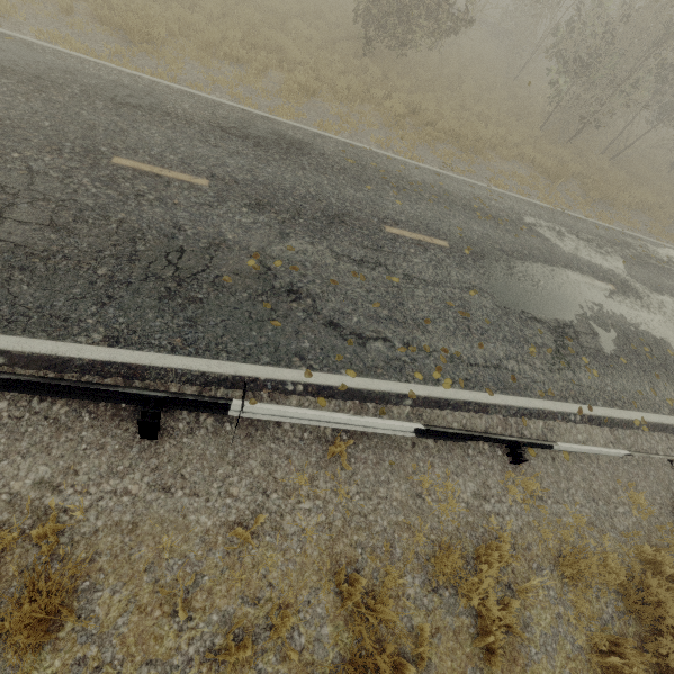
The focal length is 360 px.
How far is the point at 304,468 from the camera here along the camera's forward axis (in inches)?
171

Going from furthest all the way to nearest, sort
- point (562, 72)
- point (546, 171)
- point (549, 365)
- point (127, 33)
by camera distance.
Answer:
point (562, 72) → point (546, 171) → point (127, 33) → point (549, 365)

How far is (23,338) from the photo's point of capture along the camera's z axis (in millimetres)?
4011

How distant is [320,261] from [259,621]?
490 centimetres

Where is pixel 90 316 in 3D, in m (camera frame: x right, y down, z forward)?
(-3.00, -0.25, 4.38)

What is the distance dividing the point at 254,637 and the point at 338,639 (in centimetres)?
81

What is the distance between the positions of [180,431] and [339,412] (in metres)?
1.99

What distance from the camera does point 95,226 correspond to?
5.10m

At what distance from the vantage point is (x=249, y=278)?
5.49 meters

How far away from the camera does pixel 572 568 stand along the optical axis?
454 cm

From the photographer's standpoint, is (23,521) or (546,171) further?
(546,171)

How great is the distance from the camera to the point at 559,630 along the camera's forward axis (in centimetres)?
423

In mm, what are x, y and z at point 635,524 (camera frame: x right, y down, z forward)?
(4540, 2861, 5473)

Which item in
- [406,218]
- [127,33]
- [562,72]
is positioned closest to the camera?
[406,218]

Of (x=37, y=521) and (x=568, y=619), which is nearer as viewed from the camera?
(x=37, y=521)

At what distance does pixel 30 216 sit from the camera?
4854 millimetres

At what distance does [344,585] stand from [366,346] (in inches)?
121

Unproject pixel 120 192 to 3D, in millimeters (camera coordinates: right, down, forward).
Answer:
(-3362, -2241, 5612)

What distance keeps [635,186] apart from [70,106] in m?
20.4

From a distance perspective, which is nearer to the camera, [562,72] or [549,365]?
[549,365]

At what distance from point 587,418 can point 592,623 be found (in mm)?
3146

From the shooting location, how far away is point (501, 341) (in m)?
6.62

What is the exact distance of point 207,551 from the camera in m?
3.57
